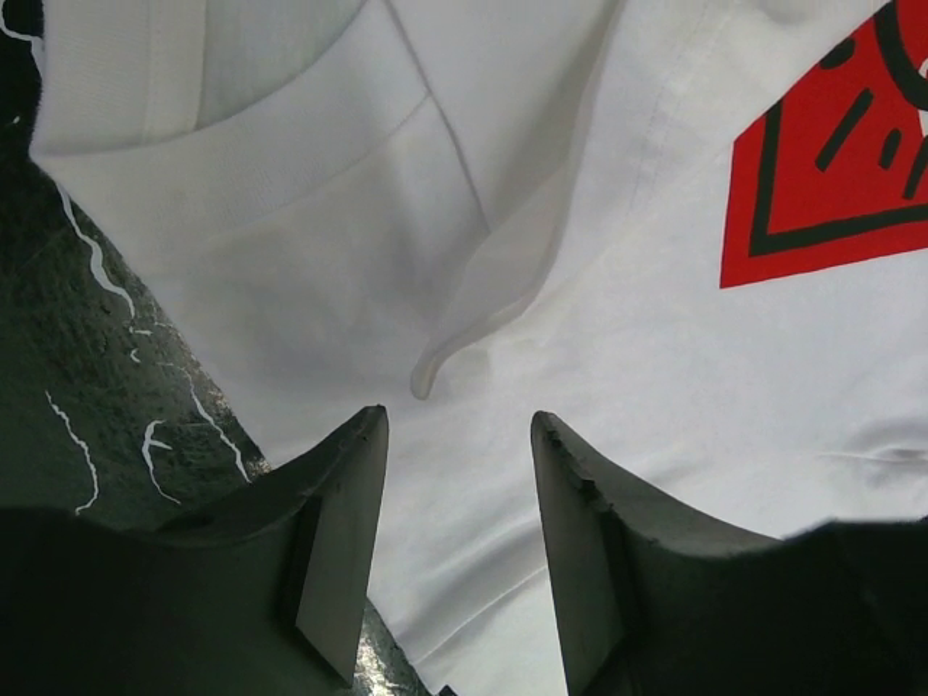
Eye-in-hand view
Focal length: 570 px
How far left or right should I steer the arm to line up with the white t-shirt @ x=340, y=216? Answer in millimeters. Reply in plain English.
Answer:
Best guess: 31mm left.
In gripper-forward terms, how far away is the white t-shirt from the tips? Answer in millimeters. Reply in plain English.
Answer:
38mm ahead.
